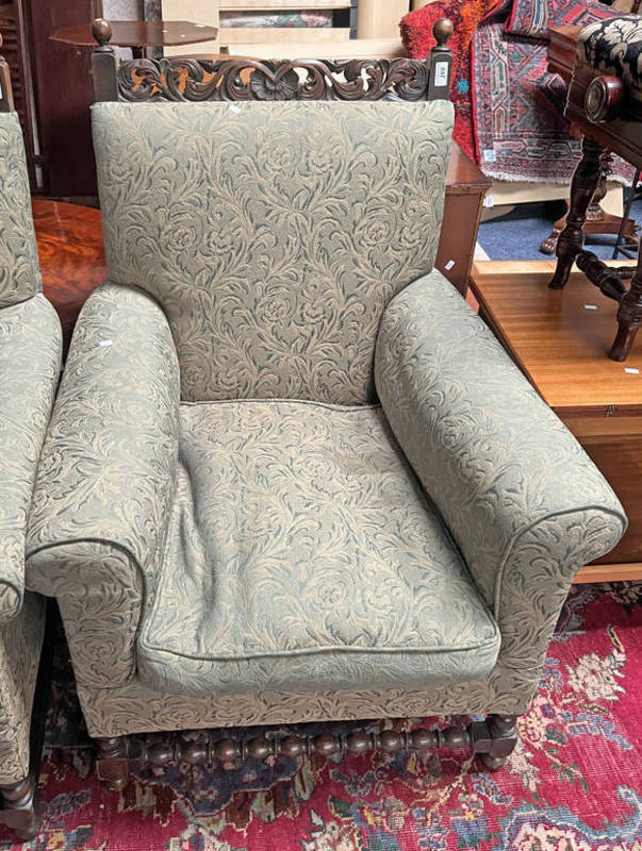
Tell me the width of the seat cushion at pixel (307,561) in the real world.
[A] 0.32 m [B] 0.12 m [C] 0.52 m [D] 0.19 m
C

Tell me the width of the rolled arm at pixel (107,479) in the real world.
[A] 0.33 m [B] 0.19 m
B

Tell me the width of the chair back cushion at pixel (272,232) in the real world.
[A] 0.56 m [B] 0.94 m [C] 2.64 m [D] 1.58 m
A

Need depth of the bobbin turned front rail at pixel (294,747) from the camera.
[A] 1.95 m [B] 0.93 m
A

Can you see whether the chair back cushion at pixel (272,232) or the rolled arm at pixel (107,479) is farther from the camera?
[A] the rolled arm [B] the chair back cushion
B

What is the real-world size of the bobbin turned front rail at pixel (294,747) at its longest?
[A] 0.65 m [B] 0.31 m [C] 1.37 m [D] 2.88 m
A

